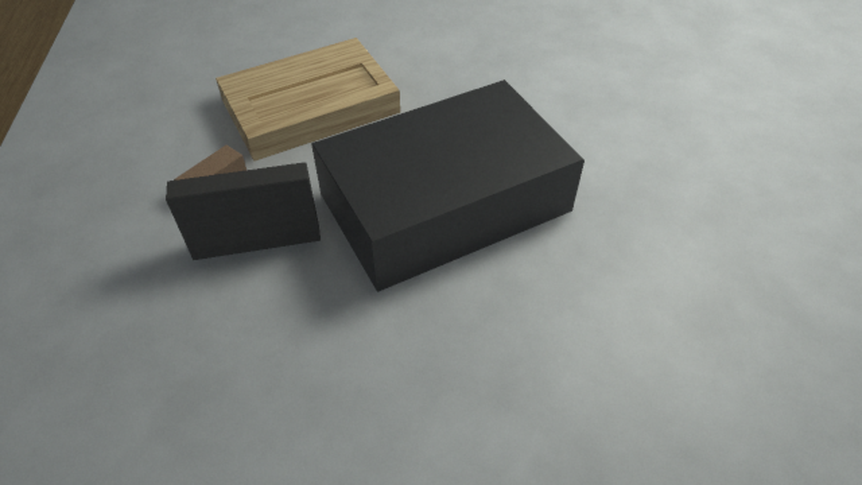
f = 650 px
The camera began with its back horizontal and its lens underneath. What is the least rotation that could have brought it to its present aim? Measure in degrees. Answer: 40
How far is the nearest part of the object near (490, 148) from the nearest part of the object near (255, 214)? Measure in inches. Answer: 0.5
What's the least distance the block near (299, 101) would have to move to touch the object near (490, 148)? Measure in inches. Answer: 2.6
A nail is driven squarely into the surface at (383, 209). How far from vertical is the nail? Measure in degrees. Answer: 0
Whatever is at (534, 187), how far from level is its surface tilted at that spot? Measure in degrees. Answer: 89
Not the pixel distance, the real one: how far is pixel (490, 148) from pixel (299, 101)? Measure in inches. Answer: 7.8
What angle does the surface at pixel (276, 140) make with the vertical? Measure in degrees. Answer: 0
